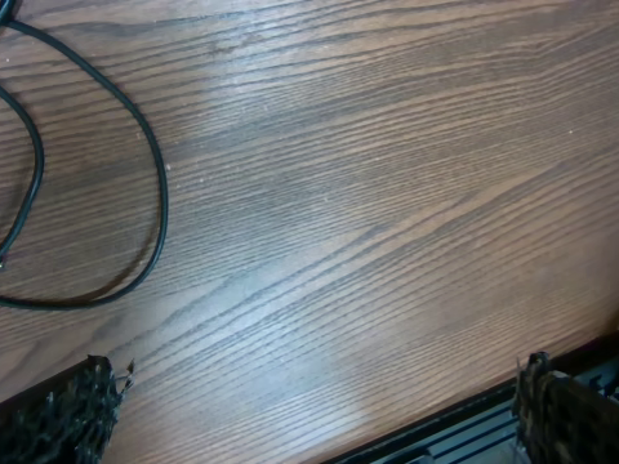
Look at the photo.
Input: For this image, determine the depth of the spot at (23, 74). Give it in centimetres.
Output: 20.7
Input: Depth reading at the spot at (257, 218) (centimetres)?
Output: 26.8
Input: the spot at (507, 187) or the spot at (66, 57) nearer to camera
Output: spot at (66, 57)
Input: The spot at (265, 401) — depth (centimetres)?
Output: 32.5
Input: how far is the spot at (23, 74) from the spot at (257, 218) in real life
Give it in centimetres.
Output: 14.0
Input: Let me check the distance from the spot at (163, 340) to the spot at (265, 401). Give it in centimetres.
Output: 9.7
Input: The spot at (557, 226): how much farther than the spot at (163, 340) (centimetres)?
Output: 5.7
